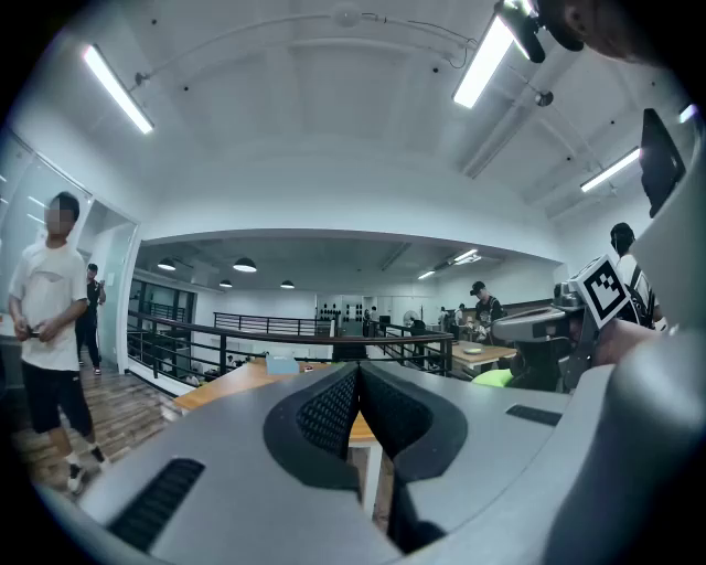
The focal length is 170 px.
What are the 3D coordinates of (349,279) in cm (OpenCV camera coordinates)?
(-20.6, -2.2, 698.6)

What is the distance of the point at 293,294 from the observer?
7.084m

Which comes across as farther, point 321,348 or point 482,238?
point 321,348

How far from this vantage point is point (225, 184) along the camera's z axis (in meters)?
1.814

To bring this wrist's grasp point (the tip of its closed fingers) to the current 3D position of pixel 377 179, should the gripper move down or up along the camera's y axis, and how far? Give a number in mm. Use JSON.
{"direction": "up", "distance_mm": 1375}

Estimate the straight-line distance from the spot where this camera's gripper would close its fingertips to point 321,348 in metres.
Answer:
7.404

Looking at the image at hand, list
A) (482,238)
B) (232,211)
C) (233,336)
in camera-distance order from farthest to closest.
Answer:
(482,238) > (232,211) > (233,336)

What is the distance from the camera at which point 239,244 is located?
4.950 m

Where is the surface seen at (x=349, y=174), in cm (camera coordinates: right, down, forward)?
(-6.3, -136.7, 194.9)

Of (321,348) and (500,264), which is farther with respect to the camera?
(321,348)

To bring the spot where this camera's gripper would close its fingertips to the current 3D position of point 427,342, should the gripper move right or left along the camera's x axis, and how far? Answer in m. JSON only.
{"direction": "right", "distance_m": 0.797}

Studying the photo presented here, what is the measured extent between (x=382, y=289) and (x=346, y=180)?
5.520m

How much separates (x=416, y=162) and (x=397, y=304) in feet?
18.919

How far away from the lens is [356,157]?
2.004 m

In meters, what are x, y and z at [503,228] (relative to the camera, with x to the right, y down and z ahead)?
(2.363, -0.812, 2.051)

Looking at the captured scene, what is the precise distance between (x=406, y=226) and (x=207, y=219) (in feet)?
8.366

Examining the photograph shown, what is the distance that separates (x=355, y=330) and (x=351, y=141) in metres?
6.791

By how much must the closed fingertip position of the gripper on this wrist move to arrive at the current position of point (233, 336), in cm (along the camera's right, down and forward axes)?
(-130.4, 54.7, 140.3)

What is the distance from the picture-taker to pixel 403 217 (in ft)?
6.217

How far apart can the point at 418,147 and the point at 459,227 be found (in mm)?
1425

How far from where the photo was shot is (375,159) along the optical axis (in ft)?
6.641

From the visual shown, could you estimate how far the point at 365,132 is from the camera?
195.7 centimetres

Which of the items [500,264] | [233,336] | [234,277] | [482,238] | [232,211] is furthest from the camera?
[234,277]

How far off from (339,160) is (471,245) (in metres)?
2.145

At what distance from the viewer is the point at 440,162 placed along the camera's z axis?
2.131 m

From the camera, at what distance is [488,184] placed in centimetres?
218.3

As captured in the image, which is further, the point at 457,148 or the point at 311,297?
the point at 311,297
